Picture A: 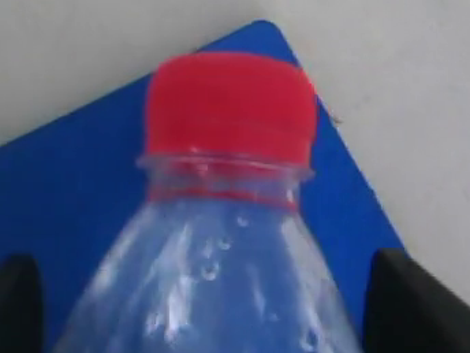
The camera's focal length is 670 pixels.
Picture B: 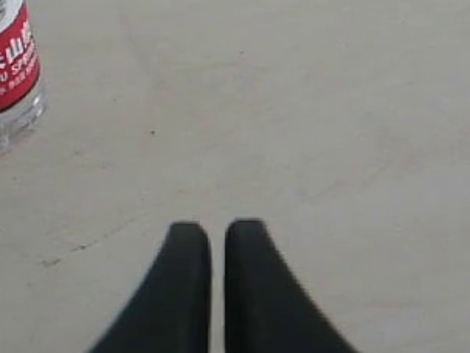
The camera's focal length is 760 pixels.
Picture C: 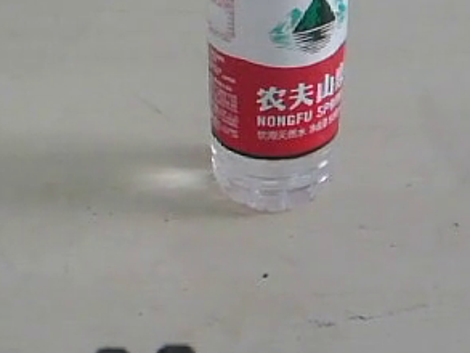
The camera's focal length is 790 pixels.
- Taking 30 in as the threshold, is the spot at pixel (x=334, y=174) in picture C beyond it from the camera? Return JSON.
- {"value": false}
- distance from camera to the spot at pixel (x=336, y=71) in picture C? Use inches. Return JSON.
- {"value_in": 14.6}
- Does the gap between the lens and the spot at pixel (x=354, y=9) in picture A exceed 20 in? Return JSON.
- {"value": false}
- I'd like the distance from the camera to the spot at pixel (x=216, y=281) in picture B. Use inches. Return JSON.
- {"value_in": 4.1}
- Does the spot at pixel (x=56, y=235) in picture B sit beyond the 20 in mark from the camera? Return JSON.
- {"value": false}
